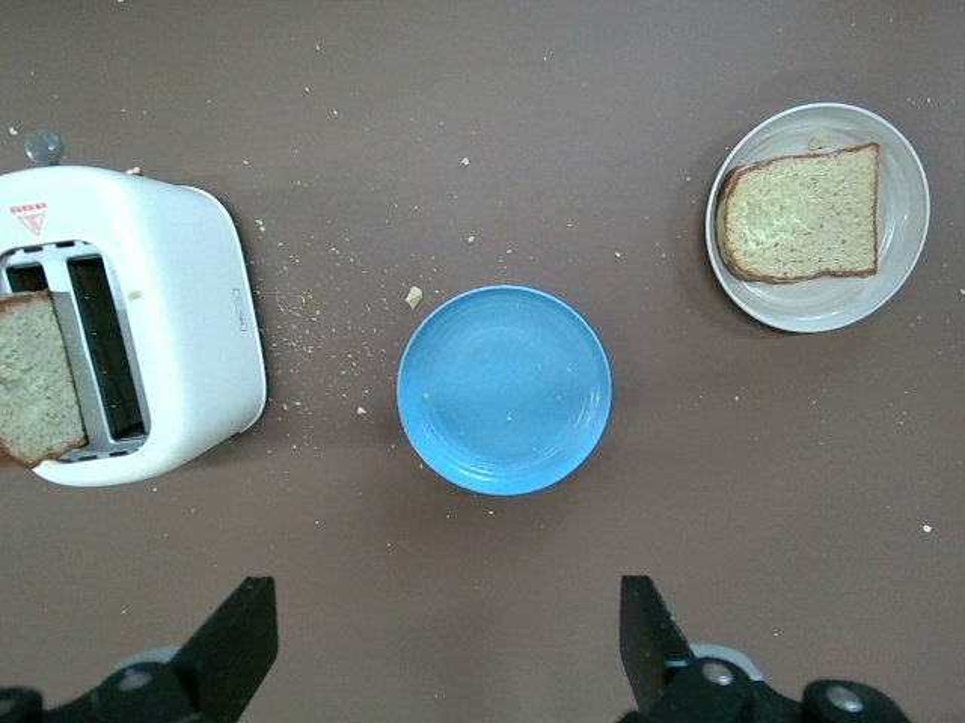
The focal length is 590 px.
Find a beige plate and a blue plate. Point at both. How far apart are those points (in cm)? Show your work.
Beige plate: at (905, 211), depth: about 51.5 cm
Blue plate: at (505, 389), depth: about 55.7 cm
Difference across the image: about 38.9 cm
Depth difference = 55.7 - 51.5 = 4.2 cm
Straight-line distance = sqrt(difference across the image^2 + depth difference^2) = sqrt(38.9^2 + 4.2^2) = 39.1 cm
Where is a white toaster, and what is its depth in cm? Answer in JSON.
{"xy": [166, 300], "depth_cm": 40.1}
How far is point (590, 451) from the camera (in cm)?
54.7
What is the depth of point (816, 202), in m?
0.510
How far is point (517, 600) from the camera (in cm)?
59.9
